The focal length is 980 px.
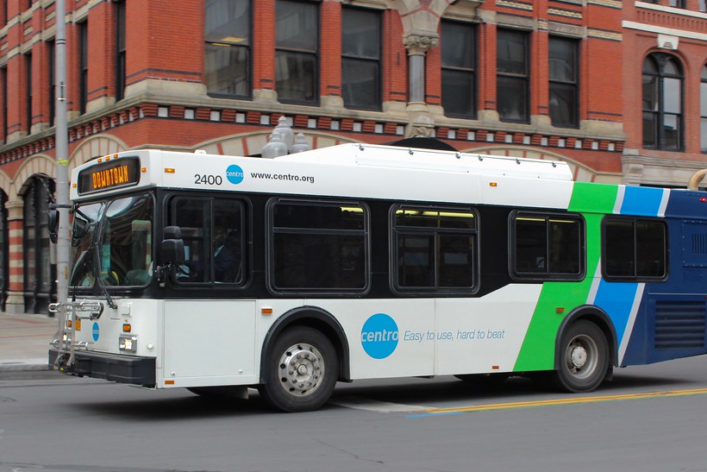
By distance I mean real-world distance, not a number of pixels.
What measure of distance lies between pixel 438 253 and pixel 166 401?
4.04 m

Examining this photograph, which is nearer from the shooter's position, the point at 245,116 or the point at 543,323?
the point at 543,323

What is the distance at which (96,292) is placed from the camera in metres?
11.6

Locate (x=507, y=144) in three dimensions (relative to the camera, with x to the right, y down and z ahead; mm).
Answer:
(4117, -2445, 26210)

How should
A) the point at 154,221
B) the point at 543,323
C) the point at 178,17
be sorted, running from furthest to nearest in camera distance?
the point at 178,17, the point at 543,323, the point at 154,221

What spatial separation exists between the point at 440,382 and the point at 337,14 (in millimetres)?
11608

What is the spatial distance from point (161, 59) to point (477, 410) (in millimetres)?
12906

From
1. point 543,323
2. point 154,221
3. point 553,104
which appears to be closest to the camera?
point 154,221

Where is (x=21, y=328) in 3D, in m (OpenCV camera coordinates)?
(-8.44, 2.35, 25.33)

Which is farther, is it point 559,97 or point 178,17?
point 559,97

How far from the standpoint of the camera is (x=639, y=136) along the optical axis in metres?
29.2

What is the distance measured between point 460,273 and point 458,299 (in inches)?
13.4

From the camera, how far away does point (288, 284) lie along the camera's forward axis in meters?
11.5

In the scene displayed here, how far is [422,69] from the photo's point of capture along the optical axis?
24.9 m

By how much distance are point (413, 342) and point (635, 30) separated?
19962 mm

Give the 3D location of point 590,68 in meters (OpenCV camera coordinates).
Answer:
(6.74, -4.77, 27.86)

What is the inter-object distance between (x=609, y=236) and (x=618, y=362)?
186 cm

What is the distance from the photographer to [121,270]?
11246 millimetres

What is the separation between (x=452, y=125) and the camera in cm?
2524

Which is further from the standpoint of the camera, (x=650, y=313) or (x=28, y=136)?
(x=28, y=136)

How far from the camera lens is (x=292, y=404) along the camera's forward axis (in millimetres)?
11533

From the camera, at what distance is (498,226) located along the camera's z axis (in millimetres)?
13106

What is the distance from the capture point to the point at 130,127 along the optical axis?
74.0 ft
